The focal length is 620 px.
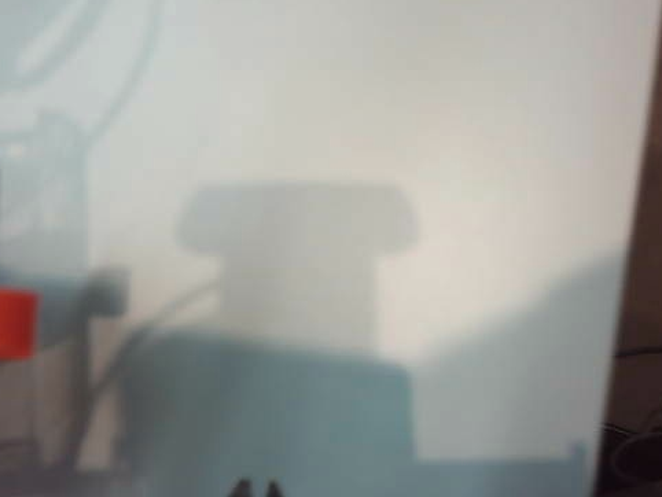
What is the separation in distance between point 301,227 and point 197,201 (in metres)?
0.040

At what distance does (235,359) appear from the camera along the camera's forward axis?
8.11 inches

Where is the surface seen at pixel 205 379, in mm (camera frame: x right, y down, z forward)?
(-41, 43, 203)

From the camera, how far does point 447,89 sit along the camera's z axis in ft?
0.818

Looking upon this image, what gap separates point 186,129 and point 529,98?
13.5 centimetres

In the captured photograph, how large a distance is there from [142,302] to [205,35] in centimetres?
11.5

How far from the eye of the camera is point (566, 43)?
259mm

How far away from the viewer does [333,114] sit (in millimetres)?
243

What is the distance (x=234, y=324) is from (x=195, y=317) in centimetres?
1.3

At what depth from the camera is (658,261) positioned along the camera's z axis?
965mm

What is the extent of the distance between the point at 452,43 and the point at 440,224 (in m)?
0.082

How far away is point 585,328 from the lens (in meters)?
0.214

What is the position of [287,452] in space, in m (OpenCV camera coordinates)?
(-0.014, 0.064, 0.195)

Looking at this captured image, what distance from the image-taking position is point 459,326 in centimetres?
21.3

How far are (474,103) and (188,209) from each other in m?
0.118

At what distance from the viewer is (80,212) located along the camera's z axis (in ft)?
0.734

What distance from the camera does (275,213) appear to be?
22.7cm

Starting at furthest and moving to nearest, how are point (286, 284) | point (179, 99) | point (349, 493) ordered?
point (179, 99), point (286, 284), point (349, 493)

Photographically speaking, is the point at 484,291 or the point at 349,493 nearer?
the point at 349,493

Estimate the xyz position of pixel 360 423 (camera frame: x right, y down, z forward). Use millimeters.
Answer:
(9, 56, 199)

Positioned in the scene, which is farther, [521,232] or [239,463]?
[521,232]

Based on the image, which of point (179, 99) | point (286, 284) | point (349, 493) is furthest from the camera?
point (179, 99)

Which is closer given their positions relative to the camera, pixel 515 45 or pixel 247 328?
pixel 247 328
